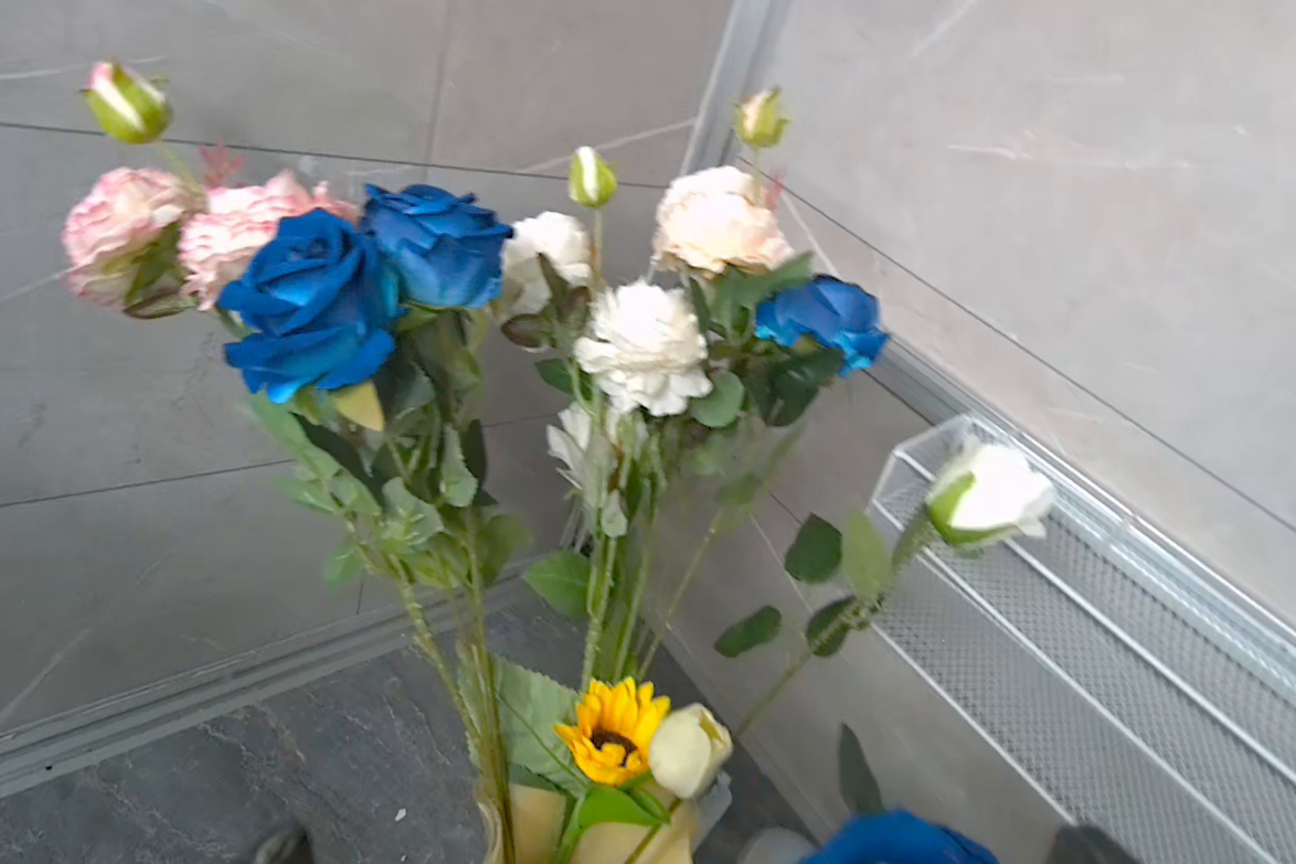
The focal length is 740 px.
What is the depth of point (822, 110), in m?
0.66
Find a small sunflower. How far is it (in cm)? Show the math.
Position in the image: (620, 714)
Opposite edges: (582, 770), (653, 688)
Apparent span = √((653 − 582)² + (770 − 688)²) = 108 px
Physical span ≈ 6.1 cm
Depth = focal length × physical span ÷ apparent span = 740 × 6.1 ÷ 108 = 41.8 cm
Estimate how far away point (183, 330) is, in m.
0.52
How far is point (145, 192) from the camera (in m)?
0.34
